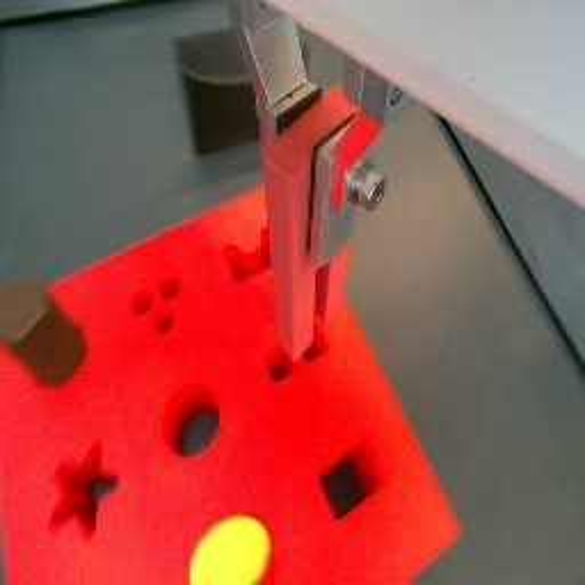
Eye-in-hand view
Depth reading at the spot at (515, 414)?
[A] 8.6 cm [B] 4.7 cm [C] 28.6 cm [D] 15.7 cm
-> [C]
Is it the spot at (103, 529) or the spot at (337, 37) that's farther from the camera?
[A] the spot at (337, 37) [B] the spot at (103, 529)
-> [B]
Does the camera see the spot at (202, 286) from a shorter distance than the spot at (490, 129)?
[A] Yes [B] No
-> [B]
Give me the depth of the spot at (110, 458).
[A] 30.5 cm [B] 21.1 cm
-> [B]
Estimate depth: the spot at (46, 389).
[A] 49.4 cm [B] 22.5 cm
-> [B]
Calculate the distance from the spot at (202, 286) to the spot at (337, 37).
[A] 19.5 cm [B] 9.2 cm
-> [A]
